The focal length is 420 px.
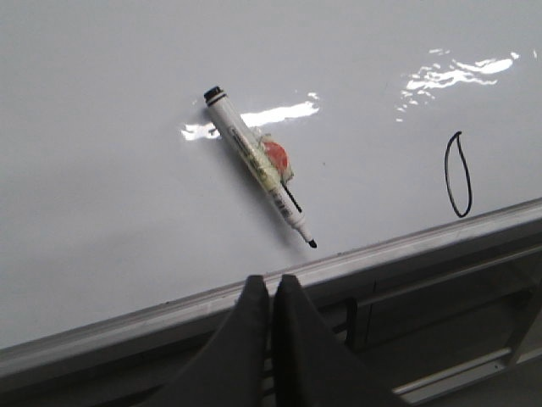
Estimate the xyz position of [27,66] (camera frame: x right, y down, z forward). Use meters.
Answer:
(-0.157, -0.077, 0.271)

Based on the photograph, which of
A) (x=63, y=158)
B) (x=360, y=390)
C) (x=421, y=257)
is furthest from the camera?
(x=421, y=257)

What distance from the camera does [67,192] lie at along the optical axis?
0.925ft

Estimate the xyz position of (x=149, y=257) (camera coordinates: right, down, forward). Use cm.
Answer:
(-8.7, 5.0, 29.9)

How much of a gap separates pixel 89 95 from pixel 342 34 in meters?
0.187

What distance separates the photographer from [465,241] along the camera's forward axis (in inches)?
13.90

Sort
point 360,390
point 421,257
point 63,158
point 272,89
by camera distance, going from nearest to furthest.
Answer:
point 360,390, point 63,158, point 272,89, point 421,257

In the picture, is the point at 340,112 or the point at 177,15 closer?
the point at 177,15

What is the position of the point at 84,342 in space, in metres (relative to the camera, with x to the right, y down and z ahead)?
(-0.128, 0.107, 0.289)

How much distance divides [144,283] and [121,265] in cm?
2.1

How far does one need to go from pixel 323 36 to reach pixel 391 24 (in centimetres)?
5.7

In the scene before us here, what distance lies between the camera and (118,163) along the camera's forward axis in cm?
28.8

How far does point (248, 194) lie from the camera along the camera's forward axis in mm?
312

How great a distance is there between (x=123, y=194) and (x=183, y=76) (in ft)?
0.302

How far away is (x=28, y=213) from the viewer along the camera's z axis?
0.277 meters

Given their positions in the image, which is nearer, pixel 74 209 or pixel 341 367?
pixel 341 367

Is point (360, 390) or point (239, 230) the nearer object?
point (360, 390)

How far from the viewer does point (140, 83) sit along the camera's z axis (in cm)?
28.7

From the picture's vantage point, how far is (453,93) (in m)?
0.343

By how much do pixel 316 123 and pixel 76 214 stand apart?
0.183m

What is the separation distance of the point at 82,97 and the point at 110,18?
0.056 metres

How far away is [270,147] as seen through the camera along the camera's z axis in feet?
0.989

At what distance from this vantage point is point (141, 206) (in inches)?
11.58
